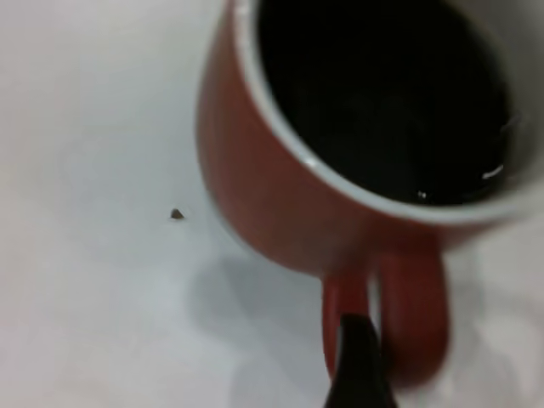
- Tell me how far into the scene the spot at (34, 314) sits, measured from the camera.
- Close to 171 mm.
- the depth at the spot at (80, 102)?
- About 185 mm.
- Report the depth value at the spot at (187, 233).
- About 183 mm from the camera.
